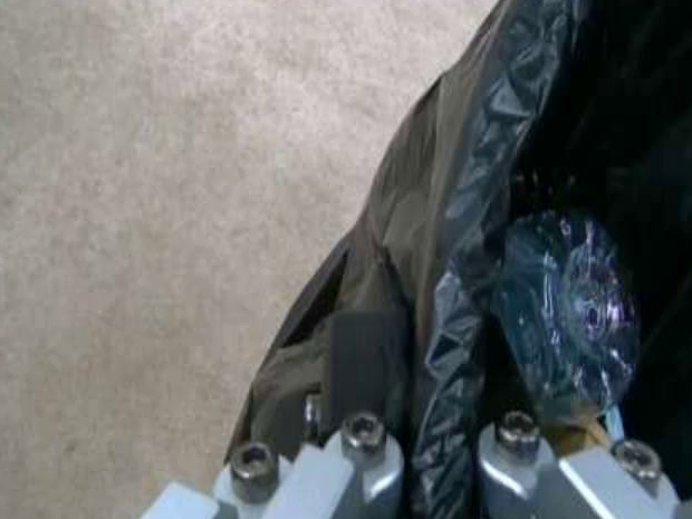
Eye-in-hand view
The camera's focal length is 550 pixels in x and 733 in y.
The estimated depth of the spot at pixel (608, 201) from the camera is 7.6 inches.
The camera's distance to the spot at pixel (58, 364) comes out to 18.9 inches.
The range from the camera to the spot at pixel (217, 412) is 19.8 inches.
The distance between the lens and the spot at pixel (50, 311) is 19.7 inches.
Along the camera's viewing axis, the spot at pixel (246, 186) is 25.3 inches out.
The range from the camera to the spot at pixel (535, 363) is 6.7 inches.
Seen from the camera, the spot at pixel (627, 167) lies at a depth of 7.3 inches.
